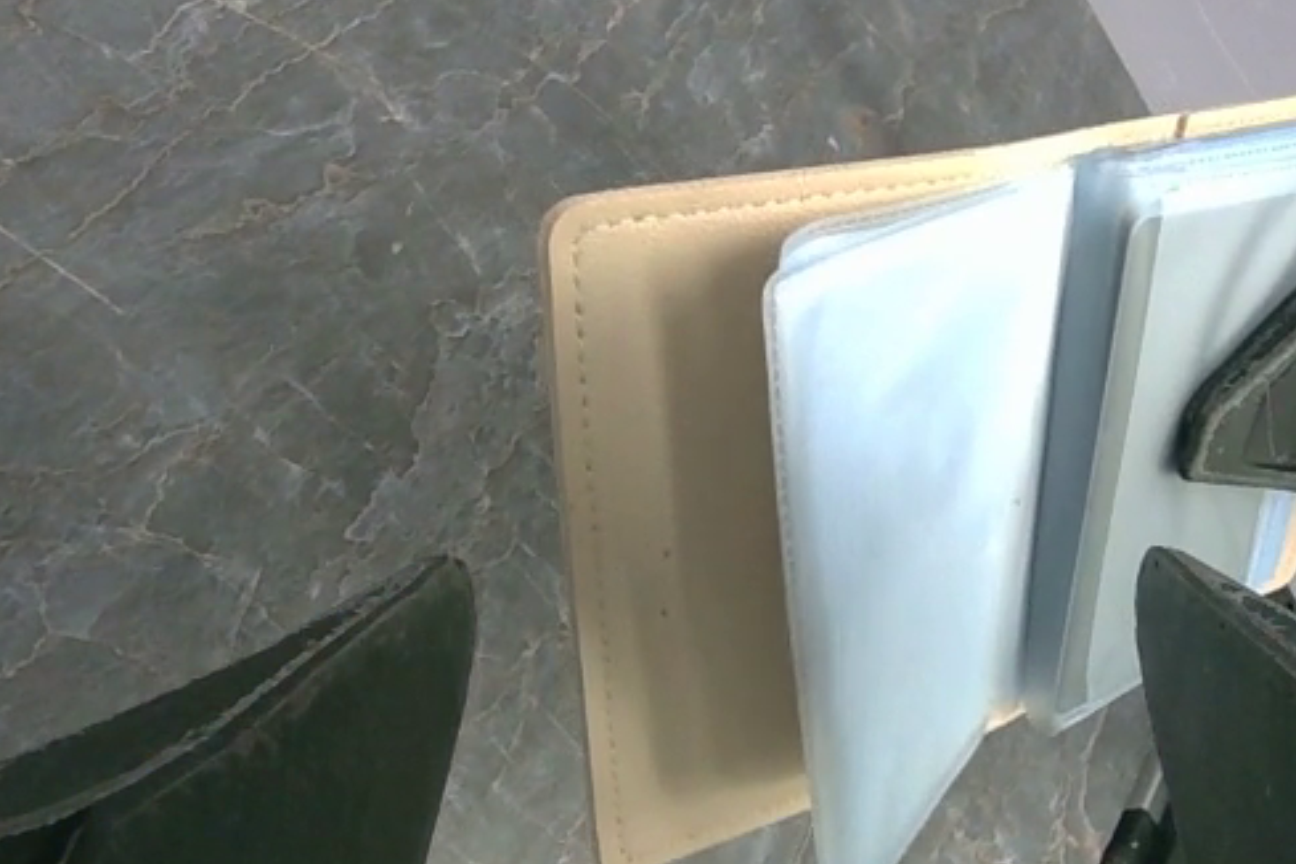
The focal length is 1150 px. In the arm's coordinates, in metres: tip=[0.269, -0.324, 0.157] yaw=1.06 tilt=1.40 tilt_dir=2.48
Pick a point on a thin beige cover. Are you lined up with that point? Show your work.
Thin beige cover: pixel (661, 250)
Where the gripper would land if lowered vertically: (801, 581)
Offset right in the picture ≈ -0.035 m
Offset up in the picture ≈ 0.026 m
Picture right, in the arm's axes = (cos(yaw), sin(yaw)) = (cos(1.06), sin(1.06)) = (0.489, 0.872)
Picture up, in the arm's axes = (-sin(yaw), cos(yaw)) = (-0.872, 0.489)
Move = offset right * picture right + offset up * picture up = -0.035 * (0.489, 0.872) + 0.026 * (-0.872, 0.489) = (-0.040, -0.018) m
Goal = tip + move = (0.269, -0.324) + (-0.040, -0.018) = (0.229, -0.342) m
Distance to move = sqrt((-0.040)^2 + (-0.018)^2) = 0.044 m
Lined up (within 0.02 m)? 0.044 >= 0.02, so no
